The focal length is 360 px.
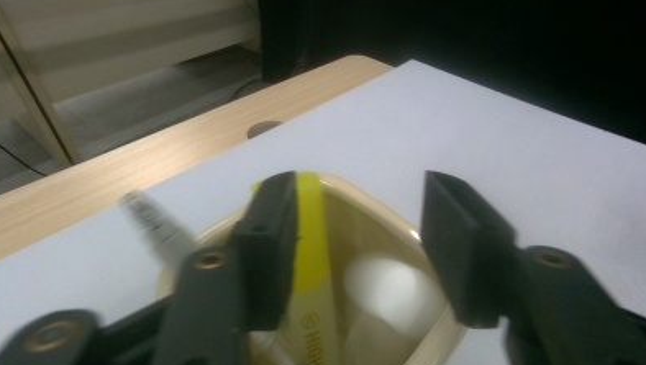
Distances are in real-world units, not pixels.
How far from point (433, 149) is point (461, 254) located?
0.943ft

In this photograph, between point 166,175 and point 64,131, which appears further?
point 64,131

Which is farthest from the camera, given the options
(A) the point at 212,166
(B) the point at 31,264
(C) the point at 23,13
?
(C) the point at 23,13

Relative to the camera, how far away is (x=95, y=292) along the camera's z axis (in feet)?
0.732

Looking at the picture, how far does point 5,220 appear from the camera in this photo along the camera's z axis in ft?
0.956

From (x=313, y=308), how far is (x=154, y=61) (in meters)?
1.526

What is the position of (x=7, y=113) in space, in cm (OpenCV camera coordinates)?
(-99.2, -21.7, 111.9)

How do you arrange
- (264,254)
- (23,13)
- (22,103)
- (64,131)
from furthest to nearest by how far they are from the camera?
1. (64,131)
2. (22,103)
3. (23,13)
4. (264,254)

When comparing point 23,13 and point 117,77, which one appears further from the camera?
point 117,77

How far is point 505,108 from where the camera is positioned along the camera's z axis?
41.3 centimetres

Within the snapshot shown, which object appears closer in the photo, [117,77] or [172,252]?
[172,252]

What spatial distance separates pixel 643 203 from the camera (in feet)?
0.984

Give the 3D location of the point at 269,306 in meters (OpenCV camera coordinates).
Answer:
(-0.011, 0.026, 0.076)

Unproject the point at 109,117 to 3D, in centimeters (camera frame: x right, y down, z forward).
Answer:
(-95.9, -29.4, 159.3)

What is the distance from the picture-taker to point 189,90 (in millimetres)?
1805

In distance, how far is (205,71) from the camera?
196.6cm

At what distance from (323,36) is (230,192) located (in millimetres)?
1153

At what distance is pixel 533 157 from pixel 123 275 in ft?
1.192

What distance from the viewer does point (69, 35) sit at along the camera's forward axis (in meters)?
1.146

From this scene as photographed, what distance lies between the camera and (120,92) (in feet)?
5.751

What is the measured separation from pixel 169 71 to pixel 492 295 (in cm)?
215.6

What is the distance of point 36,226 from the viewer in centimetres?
28.8

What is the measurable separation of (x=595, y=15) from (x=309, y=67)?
1025 millimetres
